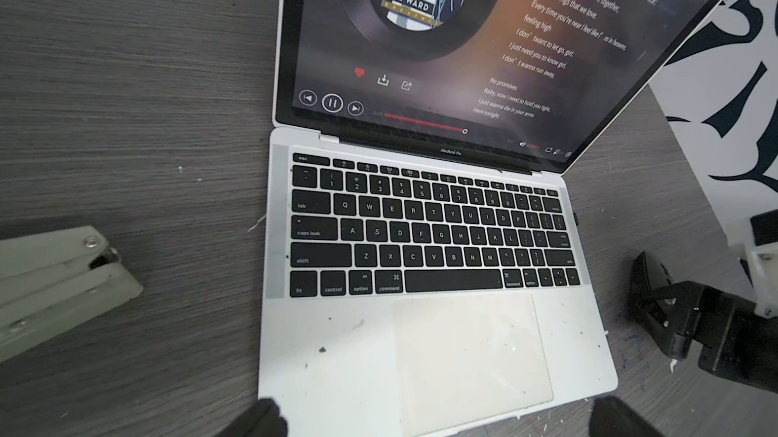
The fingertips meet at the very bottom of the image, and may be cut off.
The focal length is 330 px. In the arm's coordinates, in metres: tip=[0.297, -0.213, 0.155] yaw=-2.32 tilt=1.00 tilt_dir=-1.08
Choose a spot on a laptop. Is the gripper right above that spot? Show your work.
Laptop: at (338, 382)
Spot straight below the gripper: (332, 408)
Offset right in the picture ~ 0.002 m
Offset up in the picture ~ 0.014 m
Picture right, in the arm's axes = (cos(yaw), sin(yaw)) = (cos(-2.32), sin(-2.32)) = (-0.681, -0.732)
Picture up, in the arm's axes = (-sin(yaw), cos(yaw)) = (0.732, -0.681)
Move = offset right * picture right + offset up * picture up = 0.002 * (-0.681, -0.732) + 0.014 * (0.732, -0.681) = (0.009, -0.011) m
New position = tip + move = (0.297, -0.213) + (0.009, -0.011) = (0.306, -0.224) m
Length of the move = sqrt(0.009**2 + (-0.011)**2) = 0.014 m
Lined up (within 0.02 m)? 0.014 < 0.02, so yes
